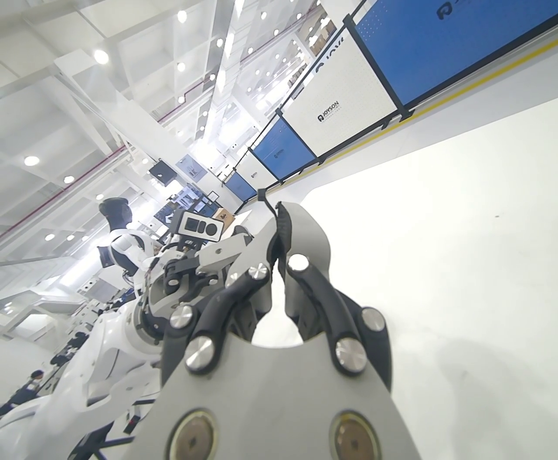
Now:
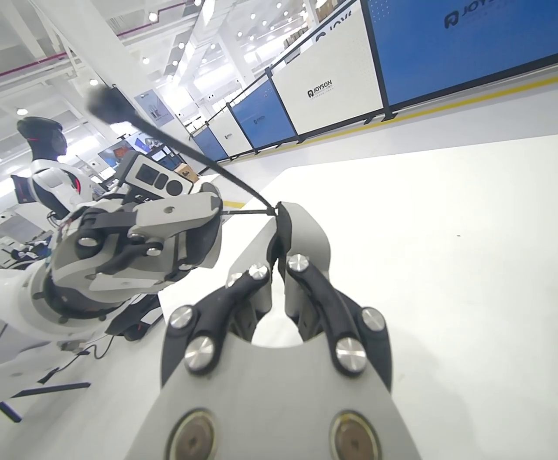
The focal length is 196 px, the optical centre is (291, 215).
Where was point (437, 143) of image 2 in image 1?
[468, 127]
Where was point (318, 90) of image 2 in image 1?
[328, 113]
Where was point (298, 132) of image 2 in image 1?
[317, 155]
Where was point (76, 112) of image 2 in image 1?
[135, 187]
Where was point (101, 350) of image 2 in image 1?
hidden
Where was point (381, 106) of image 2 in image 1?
[394, 108]
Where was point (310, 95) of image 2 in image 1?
[321, 119]
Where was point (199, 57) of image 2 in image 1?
[220, 118]
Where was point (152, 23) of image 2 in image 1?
[181, 104]
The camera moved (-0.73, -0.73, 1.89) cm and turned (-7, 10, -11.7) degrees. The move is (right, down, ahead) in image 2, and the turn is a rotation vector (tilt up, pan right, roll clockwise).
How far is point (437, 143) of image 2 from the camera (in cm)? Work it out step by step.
In image 1: (468, 127)
Lens distortion: small
Corrected for the turn = (468, 127) rotated by (7, -10, 11.7) degrees = (435, 143)
Shift in x = 435 − 437 = -2 px, too small to triangulate
Depth by eye ≈ 159.6 cm
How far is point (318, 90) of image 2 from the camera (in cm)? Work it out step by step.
In image 1: (328, 113)
Lens distortion: small
Corrected for the turn = (328, 113) rotated by (7, -10, 11.7) degrees = (318, 91)
Shift in y = 91 − 90 = 1 px, too small to triangulate
Depth by eye ≈ 263.1 cm
